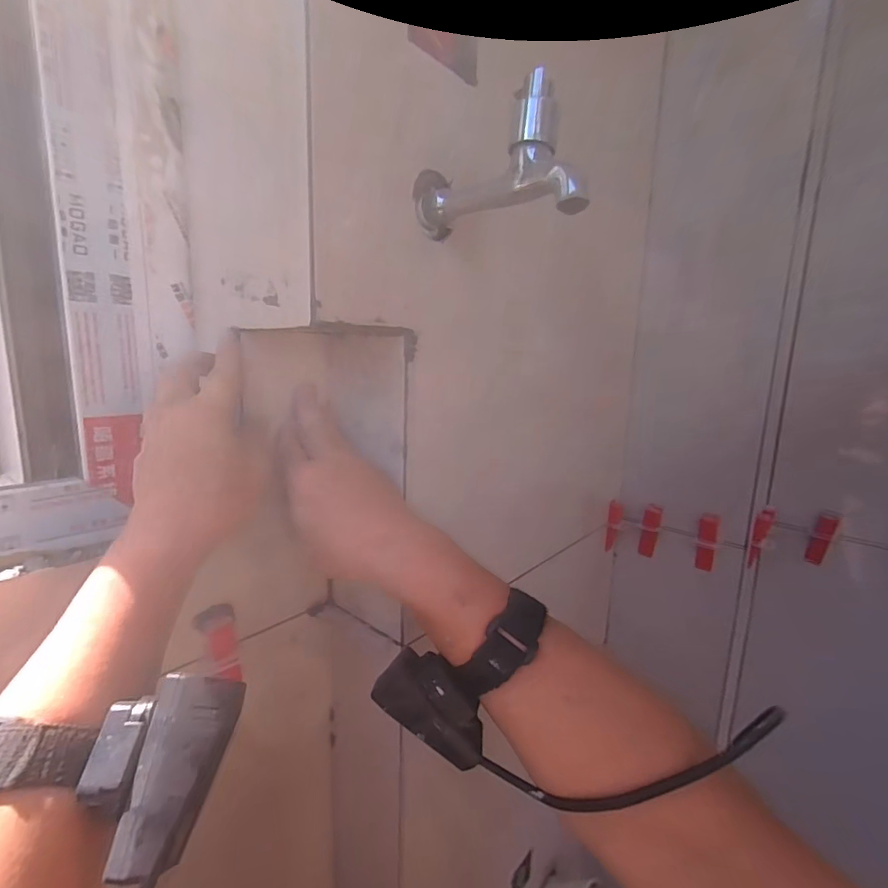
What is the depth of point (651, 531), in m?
0.675
